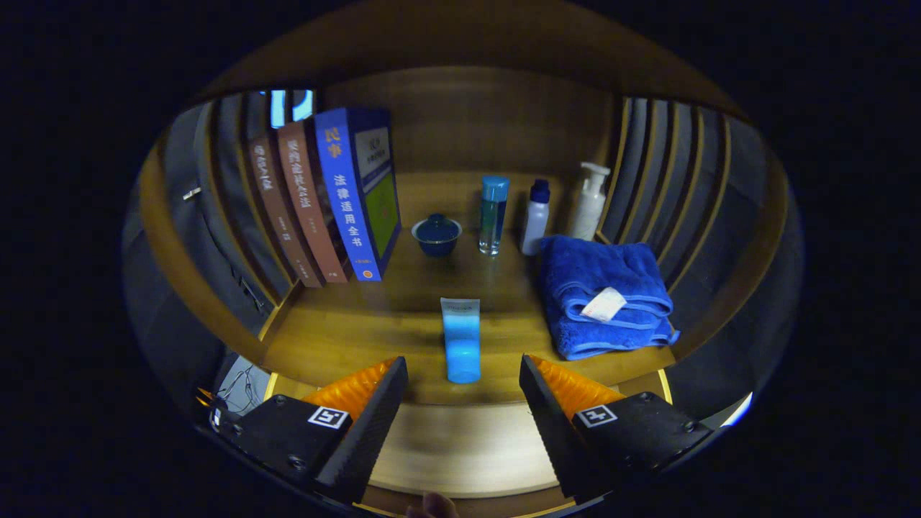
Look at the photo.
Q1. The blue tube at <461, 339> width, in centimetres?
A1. roughly 3.6 centimetres

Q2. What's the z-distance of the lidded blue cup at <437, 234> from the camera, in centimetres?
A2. It's roughly 33.5 centimetres from the lens.

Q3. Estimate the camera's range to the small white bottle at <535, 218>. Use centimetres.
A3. Its depth is about 33.1 centimetres.

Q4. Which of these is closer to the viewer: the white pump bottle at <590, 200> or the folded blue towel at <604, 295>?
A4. The nearer one is the folded blue towel.

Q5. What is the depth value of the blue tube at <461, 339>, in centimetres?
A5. Roughly 22.1 centimetres.

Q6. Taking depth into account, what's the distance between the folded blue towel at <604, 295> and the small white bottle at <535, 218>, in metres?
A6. About 0.173 metres apart.

